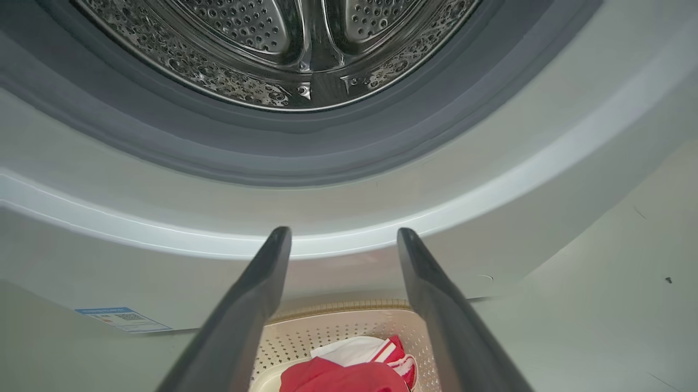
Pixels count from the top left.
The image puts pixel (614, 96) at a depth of 18.2 cm.
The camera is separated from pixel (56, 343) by 34.3 cm.
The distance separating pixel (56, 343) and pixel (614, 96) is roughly 67.4 cm.
